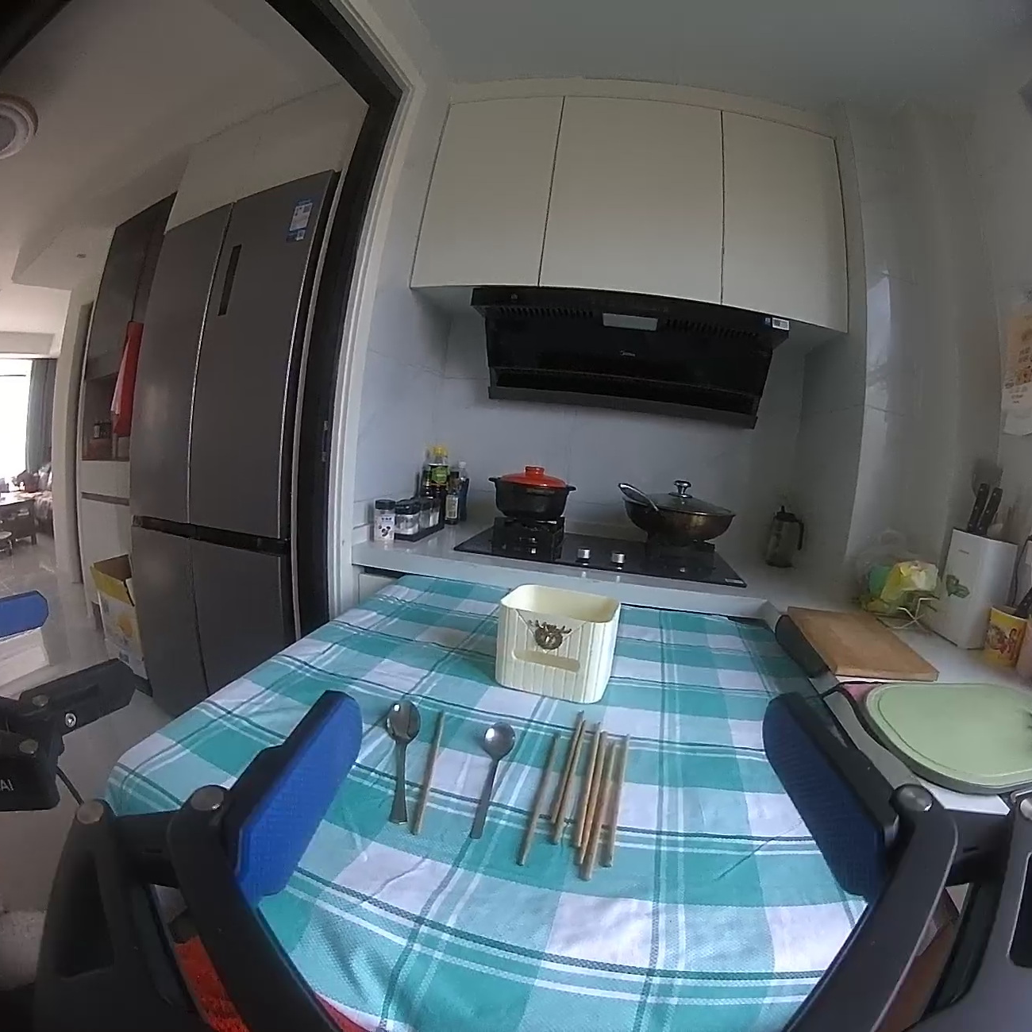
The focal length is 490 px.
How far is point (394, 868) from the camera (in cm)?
32.8
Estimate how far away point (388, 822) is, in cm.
38.4
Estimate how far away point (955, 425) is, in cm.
84.6
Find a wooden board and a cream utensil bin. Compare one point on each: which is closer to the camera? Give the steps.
Wooden board: pixel (853, 643), depth ≈ 74.2 cm
Cream utensil bin: pixel (558, 639), depth ≈ 65.4 cm
Comparison: 65.4 < 74.2
Closer to the camera: cream utensil bin
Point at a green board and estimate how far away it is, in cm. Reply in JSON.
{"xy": [950, 733], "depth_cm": 44.2}
